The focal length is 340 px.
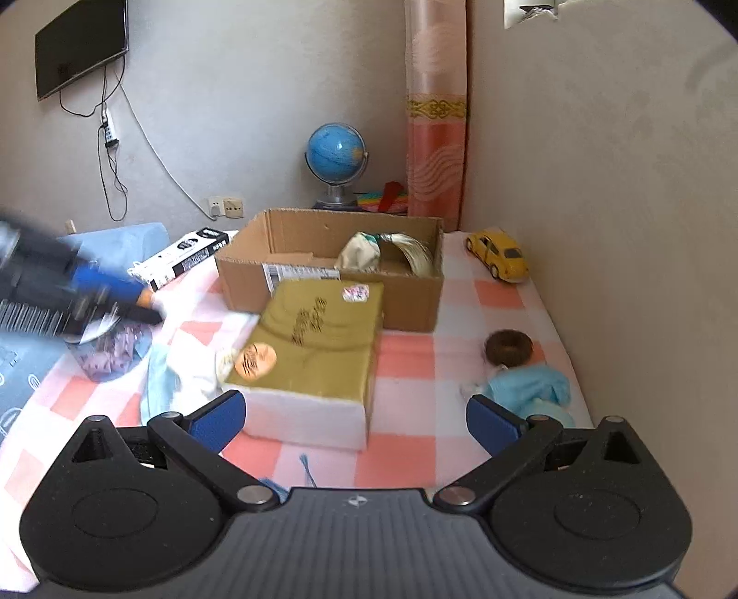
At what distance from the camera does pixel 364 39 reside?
36.20 inches

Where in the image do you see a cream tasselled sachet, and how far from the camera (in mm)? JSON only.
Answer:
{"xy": [365, 251], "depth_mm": 354}

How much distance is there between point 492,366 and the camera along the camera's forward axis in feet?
0.954

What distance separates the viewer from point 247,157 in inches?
48.41

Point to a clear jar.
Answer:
(111,355)

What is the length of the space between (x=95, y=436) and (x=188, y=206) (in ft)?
5.155

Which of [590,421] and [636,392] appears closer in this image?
[636,392]

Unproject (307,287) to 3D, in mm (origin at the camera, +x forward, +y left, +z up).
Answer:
(290, 43, 25)

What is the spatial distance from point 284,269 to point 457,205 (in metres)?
0.710

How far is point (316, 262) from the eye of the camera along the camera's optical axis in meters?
0.437

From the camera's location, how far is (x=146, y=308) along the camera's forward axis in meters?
0.172

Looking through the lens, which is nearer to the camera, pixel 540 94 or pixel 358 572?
pixel 358 572

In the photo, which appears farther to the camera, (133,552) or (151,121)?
(151,121)

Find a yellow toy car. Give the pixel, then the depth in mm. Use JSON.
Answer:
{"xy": [497, 256], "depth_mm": 402}

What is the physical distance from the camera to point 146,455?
0.075m

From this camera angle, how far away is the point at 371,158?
47.29 inches

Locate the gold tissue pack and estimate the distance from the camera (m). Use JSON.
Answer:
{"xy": [314, 337], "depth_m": 0.240}

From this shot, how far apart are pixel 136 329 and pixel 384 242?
0.301 metres

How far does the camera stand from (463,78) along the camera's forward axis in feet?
2.190

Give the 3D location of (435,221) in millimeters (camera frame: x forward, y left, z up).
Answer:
(389, -92, 112)

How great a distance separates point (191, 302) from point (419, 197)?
66.1 cm

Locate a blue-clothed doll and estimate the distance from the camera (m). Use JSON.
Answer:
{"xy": [525, 383], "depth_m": 0.228}

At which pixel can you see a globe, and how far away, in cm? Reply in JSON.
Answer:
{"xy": [337, 152], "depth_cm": 101.0}
